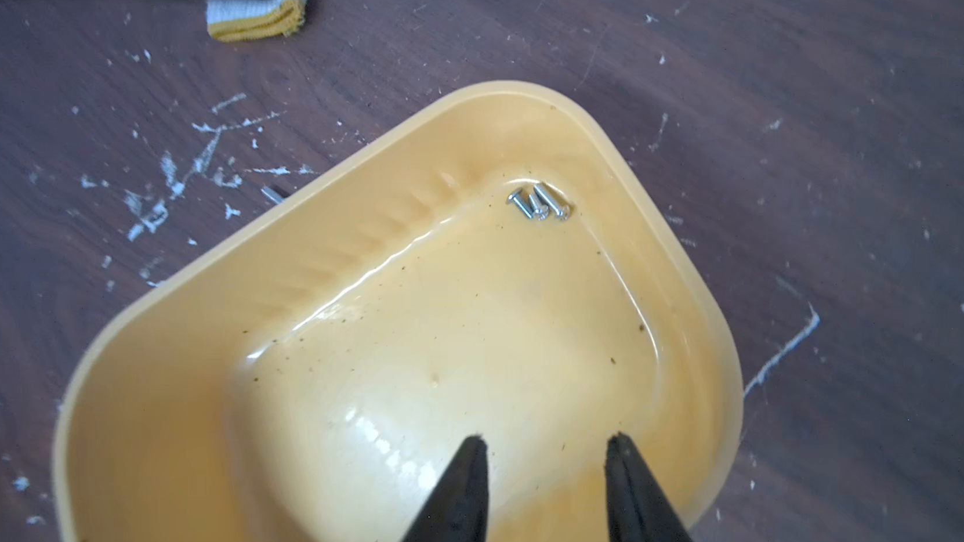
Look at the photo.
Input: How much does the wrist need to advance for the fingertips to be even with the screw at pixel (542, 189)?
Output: 13.6 cm
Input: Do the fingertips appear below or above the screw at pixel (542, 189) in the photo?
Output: Below
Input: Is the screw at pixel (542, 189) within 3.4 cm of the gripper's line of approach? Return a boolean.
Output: True
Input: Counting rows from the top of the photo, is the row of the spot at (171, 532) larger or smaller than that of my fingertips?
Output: Larger
